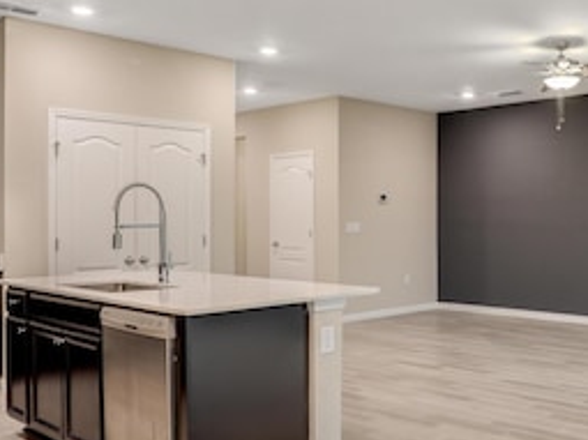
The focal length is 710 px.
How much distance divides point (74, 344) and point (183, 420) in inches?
40.6

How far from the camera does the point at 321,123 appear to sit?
908 centimetres

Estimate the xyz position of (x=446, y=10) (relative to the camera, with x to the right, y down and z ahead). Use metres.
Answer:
(1.12, -1.54, 5.08)

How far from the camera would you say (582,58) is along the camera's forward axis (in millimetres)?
6400

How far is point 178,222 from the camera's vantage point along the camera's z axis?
261 inches

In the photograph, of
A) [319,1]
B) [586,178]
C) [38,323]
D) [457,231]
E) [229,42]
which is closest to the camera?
[38,323]

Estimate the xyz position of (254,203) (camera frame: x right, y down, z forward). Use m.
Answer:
(-0.47, -0.23, 10.19)

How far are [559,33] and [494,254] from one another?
4081 millimetres

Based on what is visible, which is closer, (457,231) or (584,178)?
(584,178)

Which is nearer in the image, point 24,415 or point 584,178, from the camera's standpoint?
point 24,415

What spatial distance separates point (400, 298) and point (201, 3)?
17.5 feet

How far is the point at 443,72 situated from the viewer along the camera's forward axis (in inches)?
285

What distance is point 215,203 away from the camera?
6914 millimetres

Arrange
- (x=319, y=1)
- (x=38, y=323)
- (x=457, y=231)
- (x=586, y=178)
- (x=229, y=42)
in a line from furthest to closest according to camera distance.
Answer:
(x=457, y=231)
(x=586, y=178)
(x=229, y=42)
(x=319, y=1)
(x=38, y=323)

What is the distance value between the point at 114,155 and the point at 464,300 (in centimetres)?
519

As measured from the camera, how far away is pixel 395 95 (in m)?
8.70

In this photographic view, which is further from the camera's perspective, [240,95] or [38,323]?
[240,95]

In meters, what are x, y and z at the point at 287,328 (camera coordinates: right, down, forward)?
(-0.01, 0.50, 3.41)

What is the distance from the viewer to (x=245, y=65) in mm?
7354

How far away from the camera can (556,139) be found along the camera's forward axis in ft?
27.5

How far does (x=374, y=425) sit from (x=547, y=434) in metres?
1.06

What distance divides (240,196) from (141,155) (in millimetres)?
4283

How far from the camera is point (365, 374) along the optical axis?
5.82m
